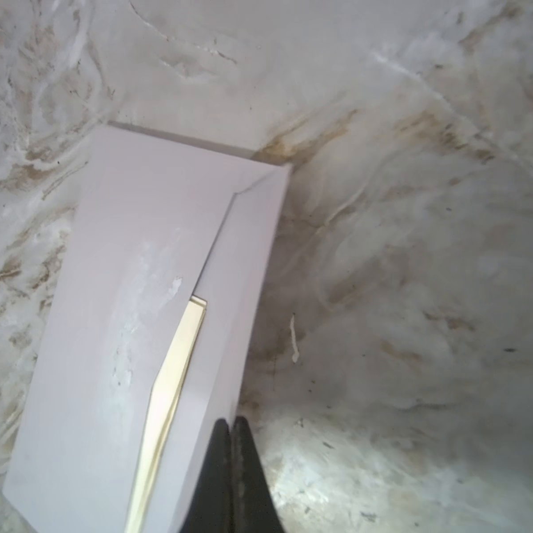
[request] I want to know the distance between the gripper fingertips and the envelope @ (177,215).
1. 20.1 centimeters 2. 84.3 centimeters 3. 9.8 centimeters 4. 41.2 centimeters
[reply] 3. 9.8 centimeters
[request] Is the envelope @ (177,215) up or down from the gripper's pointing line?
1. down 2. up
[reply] 2. up
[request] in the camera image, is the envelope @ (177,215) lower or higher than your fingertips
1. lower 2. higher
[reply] 2. higher
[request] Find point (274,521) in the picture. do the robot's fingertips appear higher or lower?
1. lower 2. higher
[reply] 2. higher
